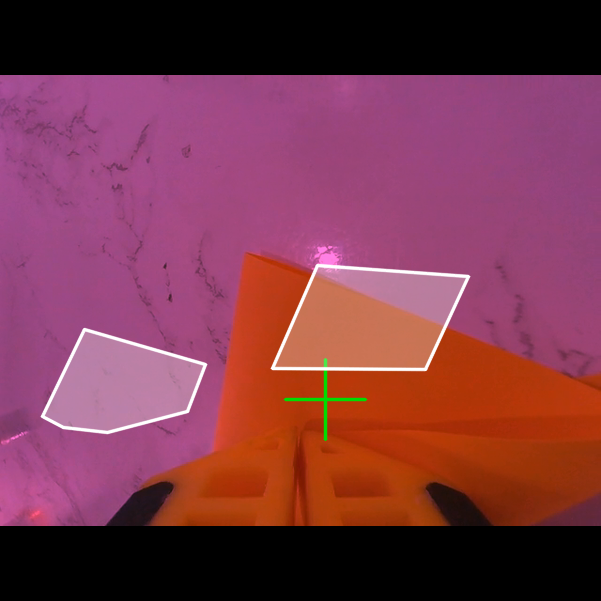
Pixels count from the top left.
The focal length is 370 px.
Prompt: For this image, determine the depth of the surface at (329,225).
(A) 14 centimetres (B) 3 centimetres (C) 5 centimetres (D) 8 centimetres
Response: (D) 8 centimetres

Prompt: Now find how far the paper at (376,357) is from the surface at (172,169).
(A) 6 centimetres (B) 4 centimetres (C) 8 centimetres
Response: (C) 8 centimetres

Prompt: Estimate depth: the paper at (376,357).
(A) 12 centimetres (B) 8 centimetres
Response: (B) 8 centimetres

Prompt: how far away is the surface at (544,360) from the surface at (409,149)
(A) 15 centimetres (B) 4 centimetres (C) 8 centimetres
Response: (B) 4 centimetres

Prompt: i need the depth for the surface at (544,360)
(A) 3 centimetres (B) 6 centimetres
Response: (B) 6 centimetres

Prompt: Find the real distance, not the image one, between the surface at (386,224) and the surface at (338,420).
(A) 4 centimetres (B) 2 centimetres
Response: (A) 4 centimetres

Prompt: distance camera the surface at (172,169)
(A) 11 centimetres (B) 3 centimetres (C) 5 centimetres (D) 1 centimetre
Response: (A) 11 centimetres

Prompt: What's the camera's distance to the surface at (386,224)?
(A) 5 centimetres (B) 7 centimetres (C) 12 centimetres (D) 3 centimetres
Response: (B) 7 centimetres

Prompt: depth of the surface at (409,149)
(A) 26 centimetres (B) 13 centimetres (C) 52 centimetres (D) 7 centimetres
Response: (D) 7 centimetres

